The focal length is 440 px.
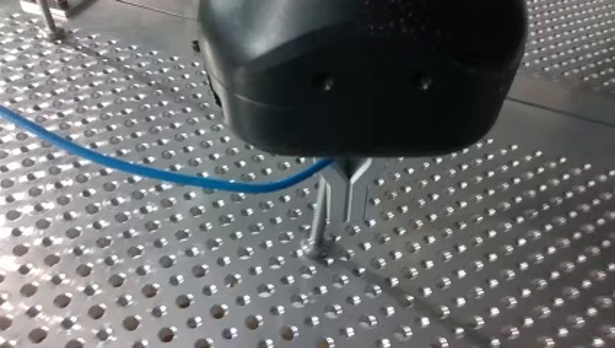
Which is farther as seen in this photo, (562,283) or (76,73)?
(76,73)

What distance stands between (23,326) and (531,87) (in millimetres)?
446

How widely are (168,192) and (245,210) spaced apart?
0.173ft

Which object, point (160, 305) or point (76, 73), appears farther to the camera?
point (76, 73)

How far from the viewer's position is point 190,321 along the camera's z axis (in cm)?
23.7

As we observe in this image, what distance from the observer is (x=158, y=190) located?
0.30 metres

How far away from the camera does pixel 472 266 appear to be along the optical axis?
28.1 cm

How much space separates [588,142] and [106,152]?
0.39 metres

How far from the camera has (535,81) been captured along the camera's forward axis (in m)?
0.44

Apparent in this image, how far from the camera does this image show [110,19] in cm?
42.5

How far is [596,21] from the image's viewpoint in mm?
544

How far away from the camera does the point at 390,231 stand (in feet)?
0.95

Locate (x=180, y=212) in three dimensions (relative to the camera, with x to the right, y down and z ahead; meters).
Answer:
(-0.085, 0.016, 0.283)

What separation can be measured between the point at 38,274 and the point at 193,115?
15.9 cm

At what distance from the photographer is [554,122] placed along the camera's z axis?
15.55 inches

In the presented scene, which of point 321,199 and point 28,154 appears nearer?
point 321,199

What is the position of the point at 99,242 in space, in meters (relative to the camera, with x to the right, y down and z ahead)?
(-0.128, 0.033, 0.265)

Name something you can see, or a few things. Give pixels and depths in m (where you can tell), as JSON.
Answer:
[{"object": "thin post", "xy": [316, 218], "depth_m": 0.251}, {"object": "blue cable", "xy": [144, 170]}]
